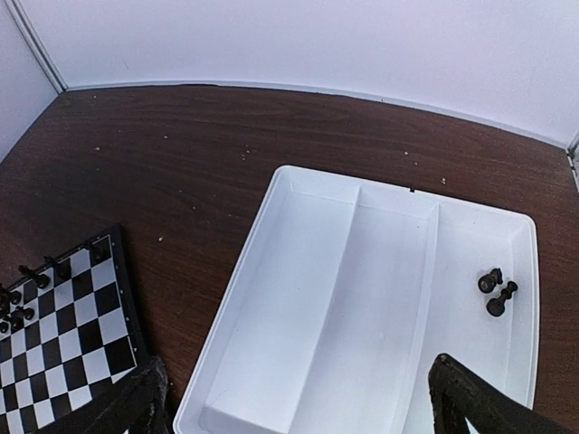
- Is the board at 81,343 within a radius of 20 centimetres around the gripper fingertips? Return a boolean.
- false
- Tell me whether the white tray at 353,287 sits left of the fingers. Return a boolean.
- false
- how far forward along the gripper's pointing direction is the white tray relative to the finger tips
A rough figure will do.
- 16 centimetres
